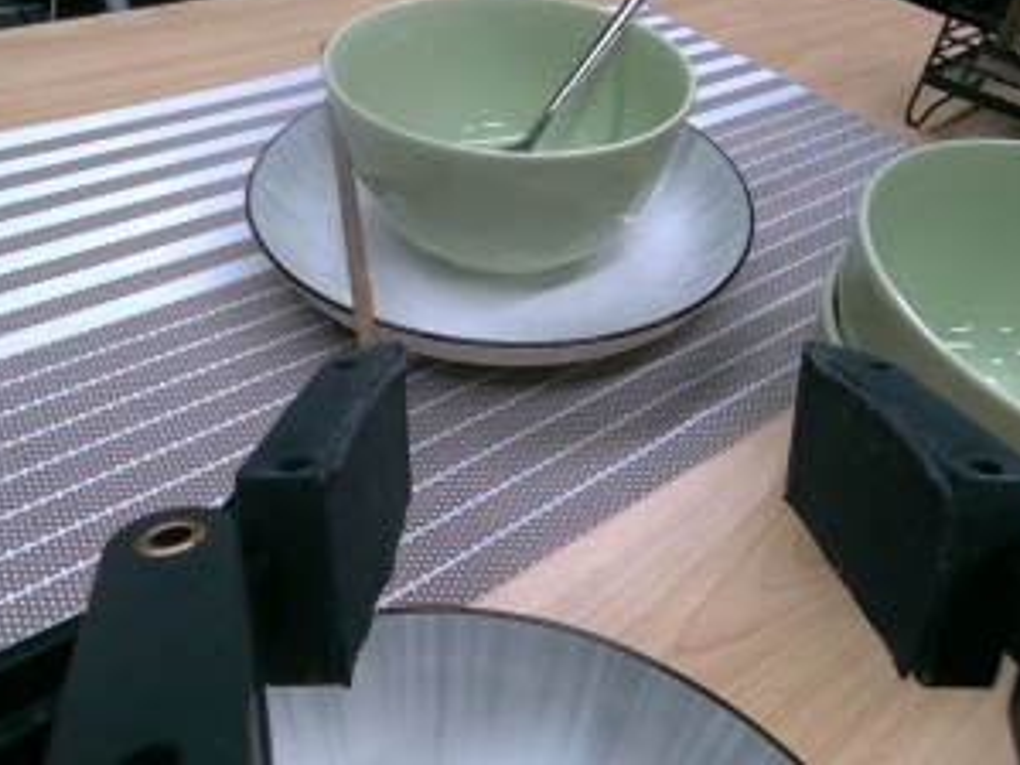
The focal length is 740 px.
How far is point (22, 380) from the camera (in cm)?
22.7
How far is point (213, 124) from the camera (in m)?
0.342
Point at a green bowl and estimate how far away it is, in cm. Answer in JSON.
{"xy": [445, 66], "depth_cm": 28.5}
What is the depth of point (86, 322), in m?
0.247
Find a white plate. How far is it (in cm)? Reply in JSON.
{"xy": [571, 312], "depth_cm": 25.7}
